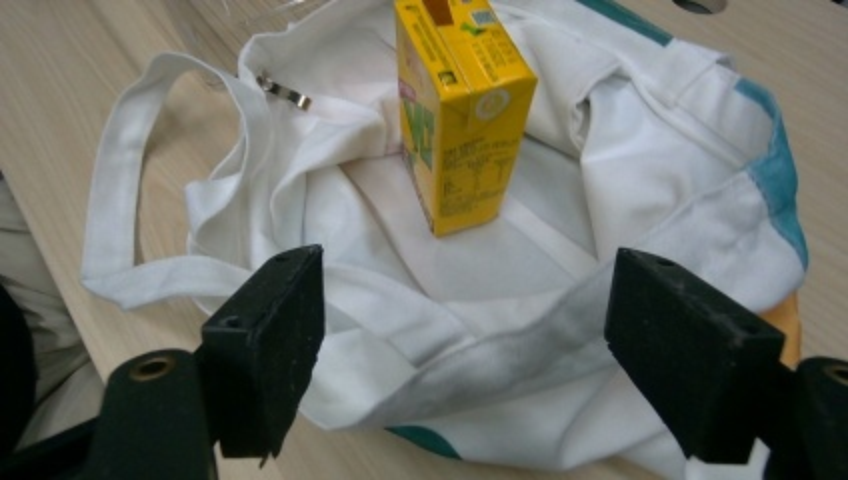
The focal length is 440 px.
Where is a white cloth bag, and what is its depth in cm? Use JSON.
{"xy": [467, 361], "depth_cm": 15.2}
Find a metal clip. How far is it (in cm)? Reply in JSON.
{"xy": [305, 101], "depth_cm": 27.8}
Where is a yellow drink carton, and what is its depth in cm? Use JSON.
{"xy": [467, 79], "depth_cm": 16.5}
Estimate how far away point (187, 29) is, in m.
0.347
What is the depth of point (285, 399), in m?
0.077
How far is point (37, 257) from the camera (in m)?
0.355
